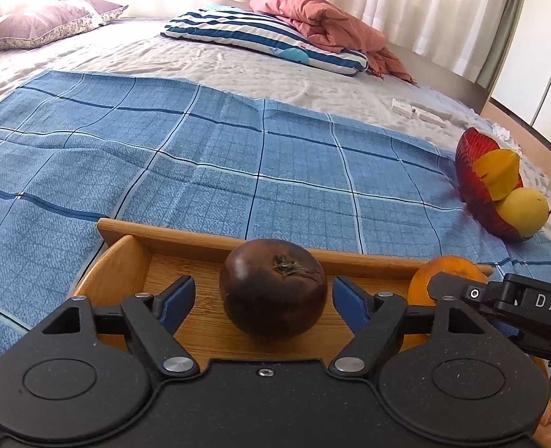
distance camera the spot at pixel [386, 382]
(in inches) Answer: Approximately 2.1in.
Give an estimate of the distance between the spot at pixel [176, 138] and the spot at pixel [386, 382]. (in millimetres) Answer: I'd say 313mm.
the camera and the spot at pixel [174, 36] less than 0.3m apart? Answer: no
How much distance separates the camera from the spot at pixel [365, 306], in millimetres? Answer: Depth: 106mm.
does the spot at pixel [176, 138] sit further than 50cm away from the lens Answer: no
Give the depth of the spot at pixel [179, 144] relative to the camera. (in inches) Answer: About 11.7in from the camera.
